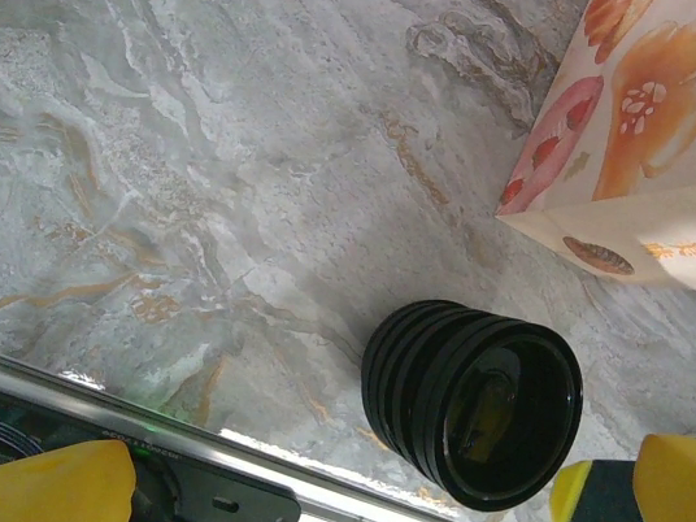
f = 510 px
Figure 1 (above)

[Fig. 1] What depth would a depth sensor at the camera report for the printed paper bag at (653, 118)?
roughly 8.9 inches
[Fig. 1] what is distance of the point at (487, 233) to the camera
roughly 13.4 inches
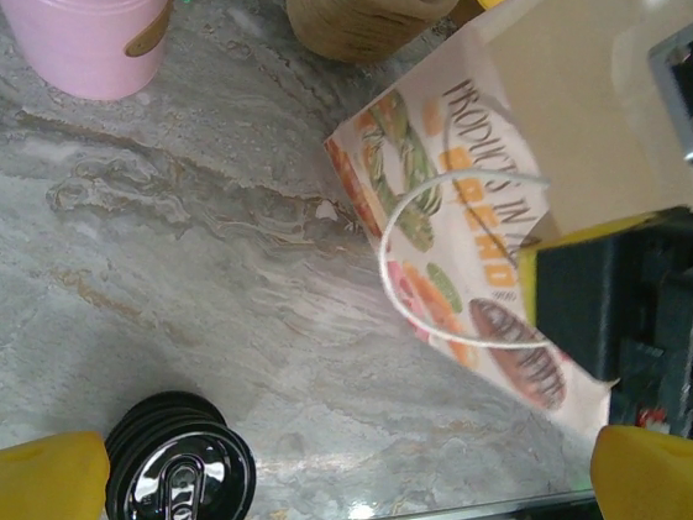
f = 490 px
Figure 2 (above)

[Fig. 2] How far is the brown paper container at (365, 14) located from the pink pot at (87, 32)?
roughly 7.1 inches
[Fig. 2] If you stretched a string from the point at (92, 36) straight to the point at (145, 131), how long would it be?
roughly 4.5 inches
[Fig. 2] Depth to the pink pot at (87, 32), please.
roughly 10.9 inches
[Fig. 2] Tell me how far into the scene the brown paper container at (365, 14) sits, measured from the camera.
roughly 13.5 inches
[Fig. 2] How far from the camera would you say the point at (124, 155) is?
roughly 15.1 inches
